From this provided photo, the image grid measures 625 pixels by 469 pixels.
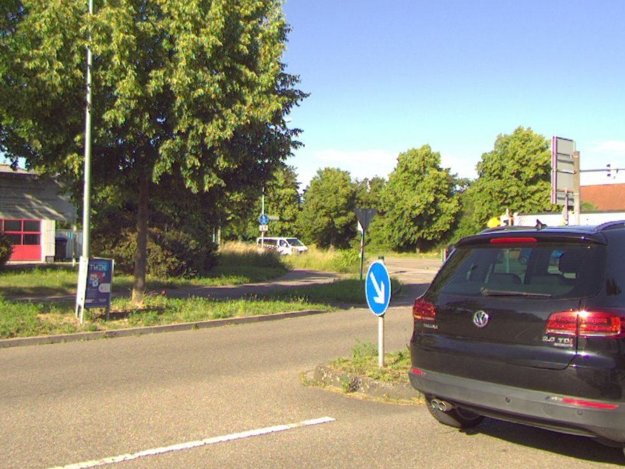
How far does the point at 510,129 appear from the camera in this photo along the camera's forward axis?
220 feet

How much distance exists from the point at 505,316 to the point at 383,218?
6913 centimetres

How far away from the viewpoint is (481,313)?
15.1 feet

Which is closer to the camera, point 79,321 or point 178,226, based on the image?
point 79,321

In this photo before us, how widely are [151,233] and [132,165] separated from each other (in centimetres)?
870

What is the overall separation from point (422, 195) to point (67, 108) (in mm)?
60359

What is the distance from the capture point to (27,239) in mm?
30093

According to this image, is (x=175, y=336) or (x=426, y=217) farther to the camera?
(x=426, y=217)

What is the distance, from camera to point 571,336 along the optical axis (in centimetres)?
437

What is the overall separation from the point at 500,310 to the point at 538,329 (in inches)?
10.1

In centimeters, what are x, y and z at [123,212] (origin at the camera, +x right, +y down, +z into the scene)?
(-681, -76, 2188)

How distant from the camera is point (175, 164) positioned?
13307 millimetres

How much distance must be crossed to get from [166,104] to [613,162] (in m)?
34.0

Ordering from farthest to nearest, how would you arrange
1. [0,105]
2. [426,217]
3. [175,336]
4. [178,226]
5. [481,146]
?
1. [426,217]
2. [481,146]
3. [178,226]
4. [0,105]
5. [175,336]

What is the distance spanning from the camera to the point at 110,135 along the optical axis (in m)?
12.1

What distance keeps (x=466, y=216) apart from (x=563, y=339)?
68290 mm

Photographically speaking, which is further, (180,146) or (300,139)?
(300,139)

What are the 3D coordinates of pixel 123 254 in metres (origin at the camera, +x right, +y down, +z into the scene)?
(-6.62, 0.68, 21.21)

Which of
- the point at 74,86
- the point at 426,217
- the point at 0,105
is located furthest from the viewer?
the point at 426,217

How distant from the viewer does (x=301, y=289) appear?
19482 millimetres

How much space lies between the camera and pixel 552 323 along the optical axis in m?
4.33

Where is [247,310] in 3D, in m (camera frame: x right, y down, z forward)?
(-1.47, 1.61, 13.90)

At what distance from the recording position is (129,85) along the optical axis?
37.0 feet
